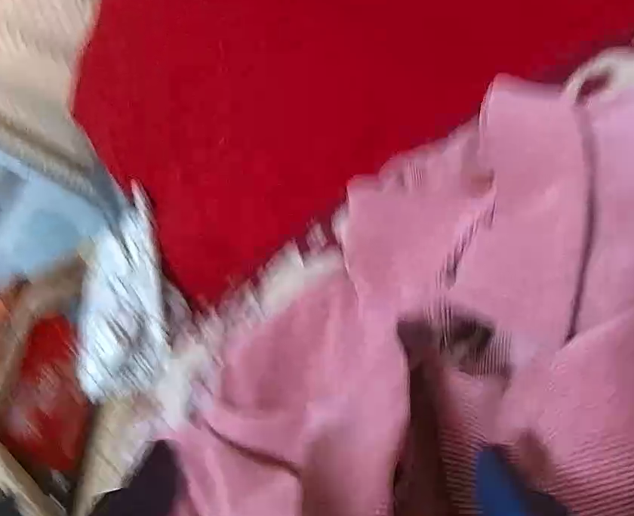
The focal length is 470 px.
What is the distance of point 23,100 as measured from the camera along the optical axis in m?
1.06

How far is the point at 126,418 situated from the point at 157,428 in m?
0.26

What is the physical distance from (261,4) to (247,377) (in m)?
0.38

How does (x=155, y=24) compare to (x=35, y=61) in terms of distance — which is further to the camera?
(x=35, y=61)

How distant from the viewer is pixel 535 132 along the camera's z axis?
0.17 metres

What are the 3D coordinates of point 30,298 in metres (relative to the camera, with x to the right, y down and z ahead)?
(-0.581, 0.064, 0.811)

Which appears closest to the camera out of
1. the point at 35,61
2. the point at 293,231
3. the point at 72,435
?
the point at 293,231

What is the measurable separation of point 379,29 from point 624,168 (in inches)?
11.36

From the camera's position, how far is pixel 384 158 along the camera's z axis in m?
0.42

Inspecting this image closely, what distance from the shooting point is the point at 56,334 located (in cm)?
81.8

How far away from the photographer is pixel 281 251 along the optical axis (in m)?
0.52

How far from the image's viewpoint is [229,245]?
643mm

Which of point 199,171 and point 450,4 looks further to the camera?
point 199,171

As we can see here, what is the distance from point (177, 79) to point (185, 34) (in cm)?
7.0

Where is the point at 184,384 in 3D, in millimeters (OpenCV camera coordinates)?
(-179, 166, 588)

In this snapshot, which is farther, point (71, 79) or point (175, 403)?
point (71, 79)

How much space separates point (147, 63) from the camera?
61.9 cm

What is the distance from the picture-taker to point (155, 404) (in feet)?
2.17

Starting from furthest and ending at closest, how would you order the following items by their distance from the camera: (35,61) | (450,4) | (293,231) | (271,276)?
(35,61) → (293,231) → (271,276) → (450,4)

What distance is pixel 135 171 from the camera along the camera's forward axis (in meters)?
0.78

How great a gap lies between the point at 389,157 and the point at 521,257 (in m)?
0.27

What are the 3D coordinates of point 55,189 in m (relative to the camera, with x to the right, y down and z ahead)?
(-0.782, -0.228, 1.231)

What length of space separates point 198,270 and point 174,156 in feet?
0.61
